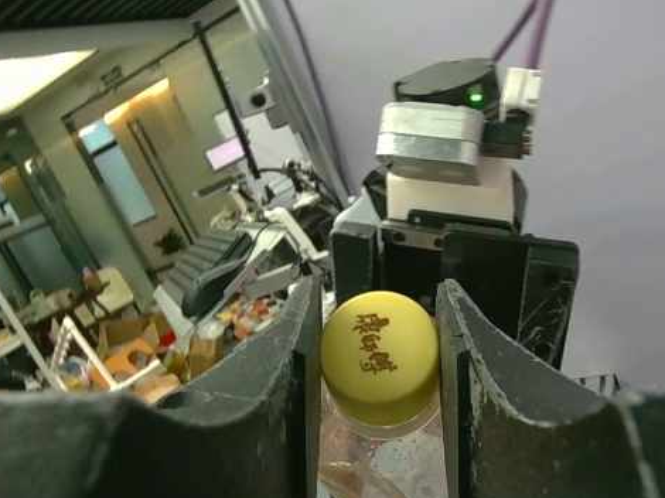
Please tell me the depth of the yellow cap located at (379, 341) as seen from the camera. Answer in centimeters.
12.4 cm
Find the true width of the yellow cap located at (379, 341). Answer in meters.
0.026 m
